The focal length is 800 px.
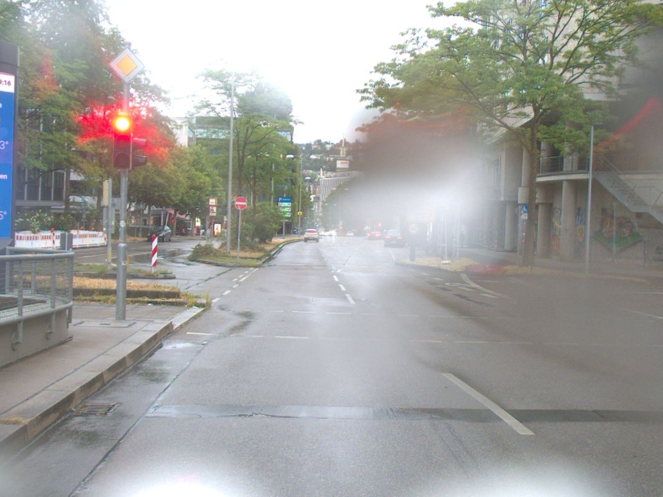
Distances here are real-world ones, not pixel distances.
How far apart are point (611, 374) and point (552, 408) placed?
7.24 feet

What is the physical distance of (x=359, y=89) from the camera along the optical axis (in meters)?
46.3

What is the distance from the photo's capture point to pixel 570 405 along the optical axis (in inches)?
303

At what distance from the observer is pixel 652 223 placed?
42217 mm

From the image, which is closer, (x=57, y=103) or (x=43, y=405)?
(x=43, y=405)

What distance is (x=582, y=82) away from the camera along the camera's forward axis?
3593 cm

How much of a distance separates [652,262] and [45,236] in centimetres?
3587

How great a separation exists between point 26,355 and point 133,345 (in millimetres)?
1546

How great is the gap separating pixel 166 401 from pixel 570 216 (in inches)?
1642

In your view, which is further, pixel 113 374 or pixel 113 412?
pixel 113 374

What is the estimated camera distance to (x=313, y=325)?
46.4 feet

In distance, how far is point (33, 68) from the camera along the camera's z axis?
5168cm

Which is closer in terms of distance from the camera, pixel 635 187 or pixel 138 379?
pixel 138 379

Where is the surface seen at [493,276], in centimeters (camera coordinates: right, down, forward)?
(668, 110, 3333)

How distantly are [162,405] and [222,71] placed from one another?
41121mm

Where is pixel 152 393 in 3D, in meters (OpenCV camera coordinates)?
(-1.74, 1.34, 7.80)

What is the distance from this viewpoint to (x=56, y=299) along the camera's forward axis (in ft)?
30.9

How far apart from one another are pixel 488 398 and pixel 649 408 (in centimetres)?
150

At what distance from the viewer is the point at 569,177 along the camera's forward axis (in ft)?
150

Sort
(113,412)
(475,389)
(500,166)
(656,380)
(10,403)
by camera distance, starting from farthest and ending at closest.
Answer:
1. (500,166)
2. (656,380)
3. (475,389)
4. (113,412)
5. (10,403)

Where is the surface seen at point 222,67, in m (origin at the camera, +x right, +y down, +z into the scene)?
(-6.41, -10.16, 47.03)

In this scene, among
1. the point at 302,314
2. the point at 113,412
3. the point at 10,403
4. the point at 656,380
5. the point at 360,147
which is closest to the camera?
the point at 10,403

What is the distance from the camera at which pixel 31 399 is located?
681 centimetres
